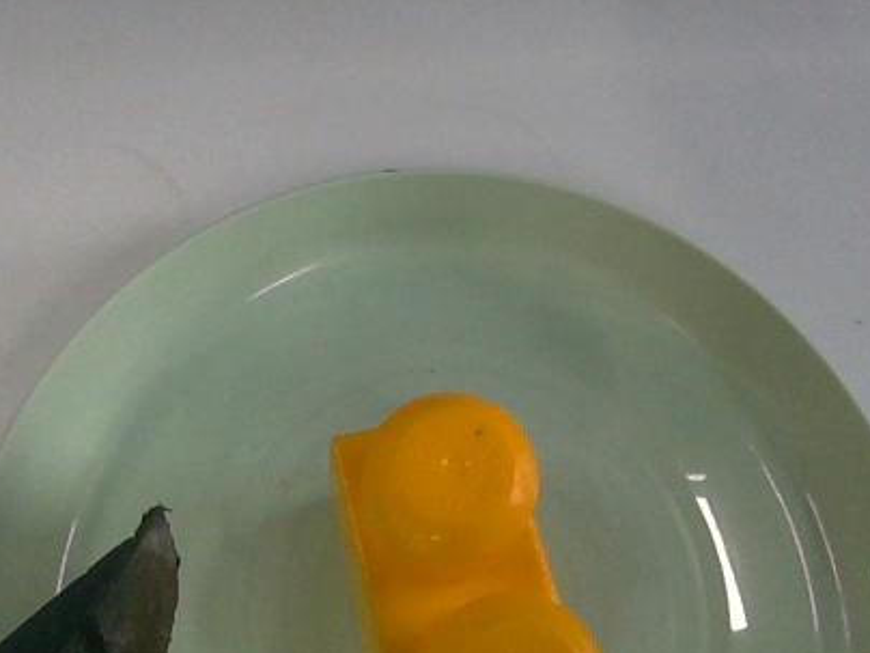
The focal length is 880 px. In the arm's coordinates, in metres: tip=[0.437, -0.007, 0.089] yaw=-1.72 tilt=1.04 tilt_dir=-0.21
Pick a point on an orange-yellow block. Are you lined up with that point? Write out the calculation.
Orange-yellow block: pixel (472, 604)
Spot straight below the gripper: (500, 618)
Offset right in the image ≈ -0.004 m
Offset up in the image ≈ 0.004 m
Image right, in the arm's axes = (cos(yaw), sin(yaw)) = (cos(-1.72), sin(-1.72)) = (-0.149, -0.989)
Image up, in the arm's axes = (-sin(yaw), cos(yaw)) = (0.989, -0.149)
Move = offset right × image right + offset up × image up = -0.004 × (-0.149, -0.989) + 0.004 × (0.989, -0.149) = (0.005, 0.003) m
New position = tip + move = (0.437, -0.007) + (0.005, 0.003) = (0.442, -0.004) m
Length of the move = √(0.005² + 0.003²) = 0.006 m
Lined up (within 0.02 m)? 0.006 < 0.02, so yes
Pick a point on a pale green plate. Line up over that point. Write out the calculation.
Pale green plate: pixel (214, 399)
Spot straight below the gripper: (500, 618)
Offset right in the image ≈ -0.052 m
Offset up in the image ≈ 0.057 m
Image right, in the arm's axes = (cos(yaw), sin(yaw)) = (cos(-1.72), sin(-1.72)) = (-0.149, -0.989)
Image up, in the arm's axes = (-sin(yaw), cos(yaw)) = (0.989, -0.149)
Move = offset right × image right + offset up × image up = -0.052 × (-0.149, -0.989) + 0.057 × (0.989, -0.149) = (0.064, 0.043) m
New position = tip + move = (0.437, -0.007) + (0.064, 0.043) = (0.501, 0.036) m
Length of the move = √(0.064² + 0.043²) = 0.077 m
Lined up before moving (within 0.02 m)? 0.077 ≥ 0.02, so no
